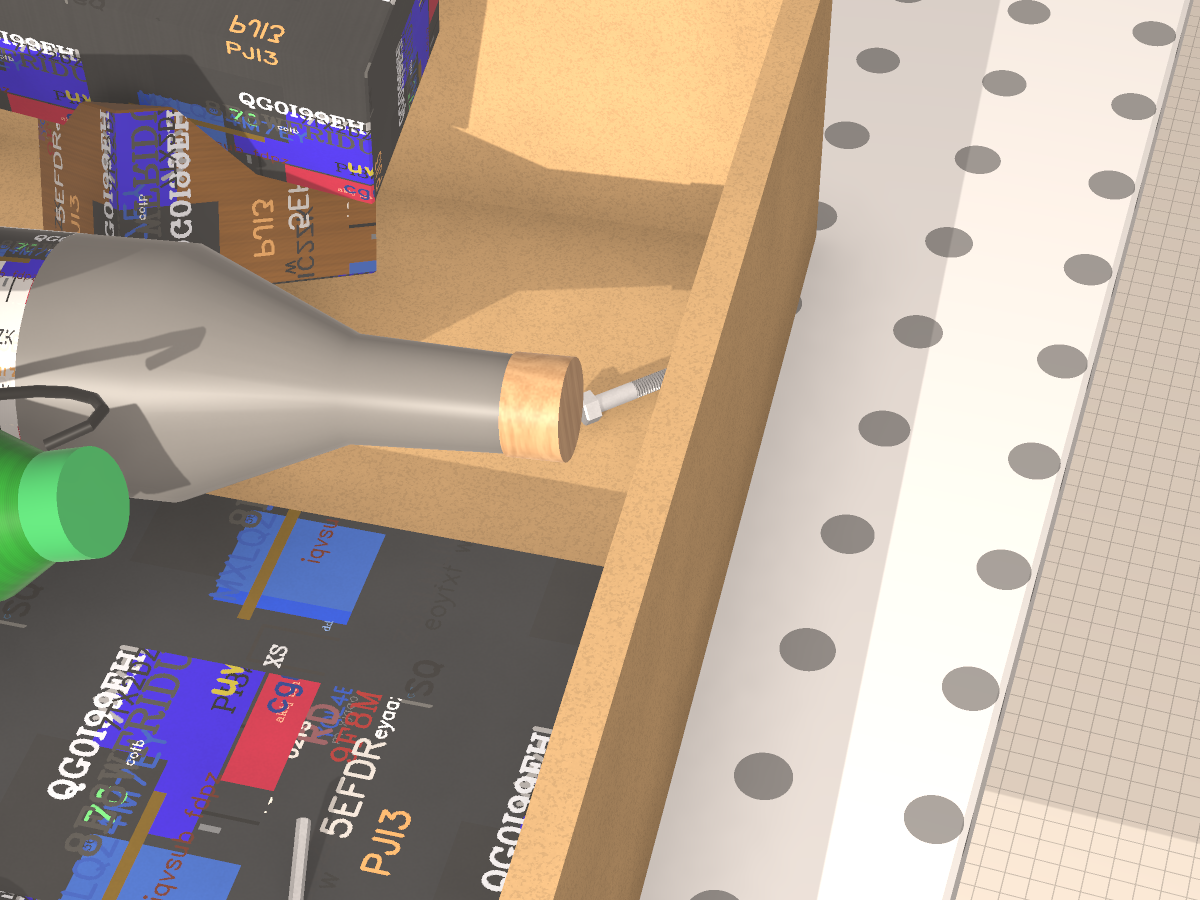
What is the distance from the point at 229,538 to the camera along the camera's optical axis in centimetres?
70.6

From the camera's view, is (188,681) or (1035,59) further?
(1035,59)

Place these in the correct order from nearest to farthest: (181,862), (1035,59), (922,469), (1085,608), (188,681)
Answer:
(181,862), (188,681), (922,469), (1035,59), (1085,608)

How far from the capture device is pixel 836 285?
82.2 cm

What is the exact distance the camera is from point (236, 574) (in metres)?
0.70

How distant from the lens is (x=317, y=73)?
0.70m

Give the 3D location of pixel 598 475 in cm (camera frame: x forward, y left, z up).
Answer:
(75.4, 0.0, -0.8)

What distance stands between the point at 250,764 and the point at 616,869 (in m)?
0.12

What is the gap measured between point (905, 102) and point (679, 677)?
1.060 ft

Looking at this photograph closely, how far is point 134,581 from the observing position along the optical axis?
695 millimetres

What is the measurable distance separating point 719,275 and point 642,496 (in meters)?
0.09

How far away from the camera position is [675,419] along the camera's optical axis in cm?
60.4

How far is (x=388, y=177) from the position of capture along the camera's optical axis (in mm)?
853

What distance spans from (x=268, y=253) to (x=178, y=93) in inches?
2.48

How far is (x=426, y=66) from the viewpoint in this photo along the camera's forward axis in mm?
813

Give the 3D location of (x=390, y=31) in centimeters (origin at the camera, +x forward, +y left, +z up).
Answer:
(70.7, 6.2, 12.4)

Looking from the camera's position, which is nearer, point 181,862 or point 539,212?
point 181,862
